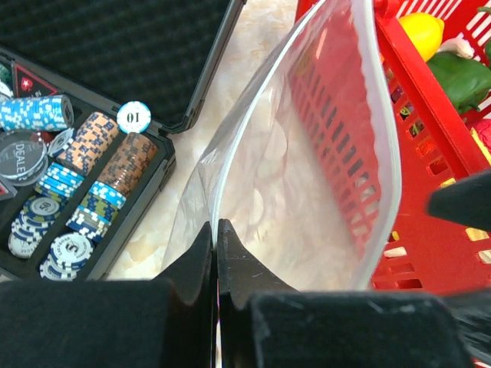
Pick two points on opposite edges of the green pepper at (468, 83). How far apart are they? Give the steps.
Physical span ~ 8.2 cm
Edges: (448, 51), (480, 102)
Span in pixels = sqrt((480 - 448)**2 + (102 - 51)**2) = 60 px
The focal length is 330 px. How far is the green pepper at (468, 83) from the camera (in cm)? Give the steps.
Distance from the camera = focal length * physical span / span in pixels = 330 * 8.2 / 60 = 45.1 cm
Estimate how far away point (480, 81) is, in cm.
41.3
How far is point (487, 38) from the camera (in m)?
0.436
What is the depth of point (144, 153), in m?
0.364
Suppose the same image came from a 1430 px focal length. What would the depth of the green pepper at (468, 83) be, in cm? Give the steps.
Distance from the camera = focal length * physical span / span in pixels = 1430 * 8.2 / 60 = 195.4 cm
